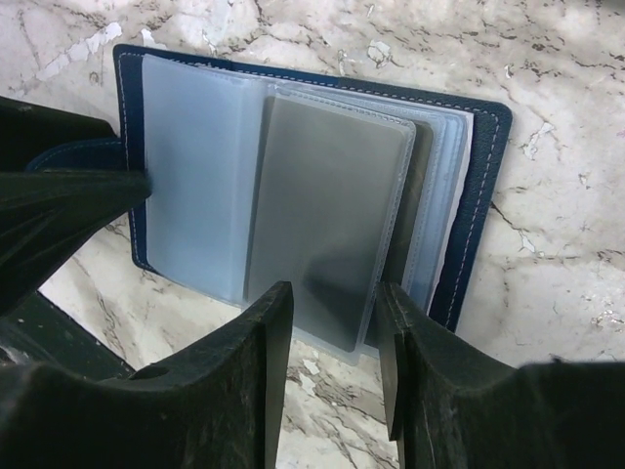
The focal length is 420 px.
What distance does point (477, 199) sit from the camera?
0.442 ft

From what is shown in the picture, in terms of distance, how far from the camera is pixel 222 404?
0.225 feet

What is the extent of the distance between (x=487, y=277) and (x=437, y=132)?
5.4 cm

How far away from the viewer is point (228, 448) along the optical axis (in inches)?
2.83

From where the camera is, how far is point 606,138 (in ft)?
0.380

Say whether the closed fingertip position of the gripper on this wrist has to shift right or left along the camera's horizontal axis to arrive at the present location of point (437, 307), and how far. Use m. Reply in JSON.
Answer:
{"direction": "right", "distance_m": 0.037}

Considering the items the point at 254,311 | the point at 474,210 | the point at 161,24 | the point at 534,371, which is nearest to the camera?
the point at 534,371

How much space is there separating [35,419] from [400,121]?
123mm

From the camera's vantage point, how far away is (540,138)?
0.124m

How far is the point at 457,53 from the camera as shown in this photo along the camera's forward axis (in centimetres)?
12.9

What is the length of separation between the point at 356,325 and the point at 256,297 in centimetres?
4.6

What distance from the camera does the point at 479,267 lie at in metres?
0.145

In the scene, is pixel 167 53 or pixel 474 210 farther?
pixel 167 53

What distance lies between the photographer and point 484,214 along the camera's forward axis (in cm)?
13.6

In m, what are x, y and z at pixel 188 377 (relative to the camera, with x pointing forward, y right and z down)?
(0.070, -0.020, 0.023)

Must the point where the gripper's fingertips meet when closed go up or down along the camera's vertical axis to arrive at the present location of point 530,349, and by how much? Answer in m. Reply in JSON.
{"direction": "down", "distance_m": 0.022}

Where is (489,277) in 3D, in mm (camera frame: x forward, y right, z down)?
(144, 63, 15)

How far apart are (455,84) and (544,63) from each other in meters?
0.026

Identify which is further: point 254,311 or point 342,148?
point 342,148

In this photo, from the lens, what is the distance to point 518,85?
123mm

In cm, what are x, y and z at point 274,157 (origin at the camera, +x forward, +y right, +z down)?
(15.9, -1.4, -2.8)

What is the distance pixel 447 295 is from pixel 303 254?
2.22 inches

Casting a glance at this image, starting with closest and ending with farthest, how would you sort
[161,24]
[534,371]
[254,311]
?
1. [534,371]
2. [254,311]
3. [161,24]

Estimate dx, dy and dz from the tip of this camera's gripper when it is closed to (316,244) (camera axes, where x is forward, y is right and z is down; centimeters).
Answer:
(1.2, -0.6, -1.5)

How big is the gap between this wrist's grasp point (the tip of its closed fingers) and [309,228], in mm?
26

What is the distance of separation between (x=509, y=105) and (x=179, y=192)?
0.132m

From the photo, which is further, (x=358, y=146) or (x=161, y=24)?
(x=161, y=24)
